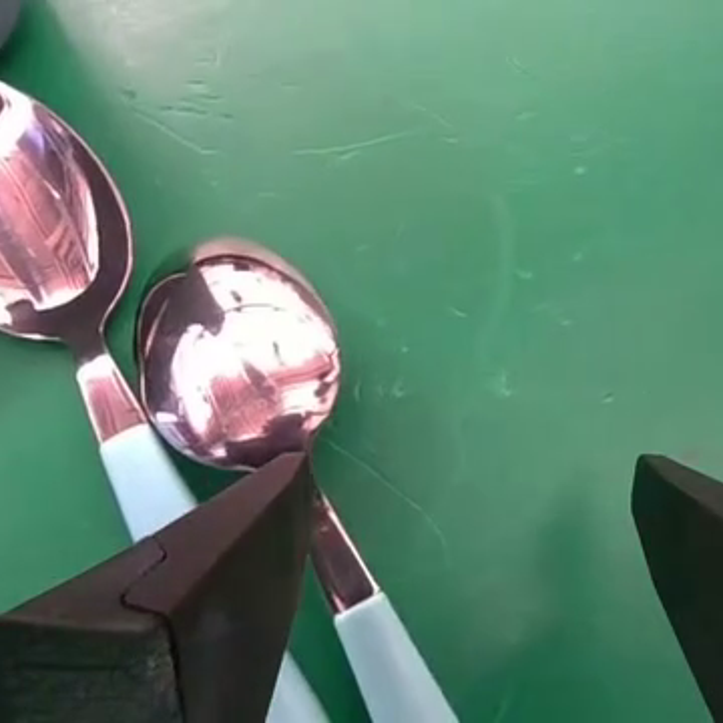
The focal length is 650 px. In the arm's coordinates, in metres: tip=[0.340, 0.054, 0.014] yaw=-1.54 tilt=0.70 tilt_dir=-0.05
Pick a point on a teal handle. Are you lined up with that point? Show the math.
Teal handle: pixel (398, 685)
Spot straight below the gripper: (460, 499)
Gap right in the image ≈ -0.013 m
Gap up in the image ≈ -0.033 m
Image right, in the arm's axes = (cos(yaw), sin(yaw)) = (cos(-1.54), sin(-1.54)) = (0.031, -1.000)
Image up, in the arm's axes = (-sin(yaw), cos(yaw)) = (1.000, 0.031)
Move = gap right * image right + gap up * image up = -0.013 * (0.031, -1.000) + (-0.033) * (1.000, 0.031) = (-0.033, 0.012) m
New position = tip + move = (0.340, 0.054) + (-0.033, 0.012) = (0.307, 0.066) m
Distance to move = sqrt((-0.033)^2 + 0.012^2) = 0.035 m
Lined up (within 0.02 m)? 0.035 >= 0.02, so no
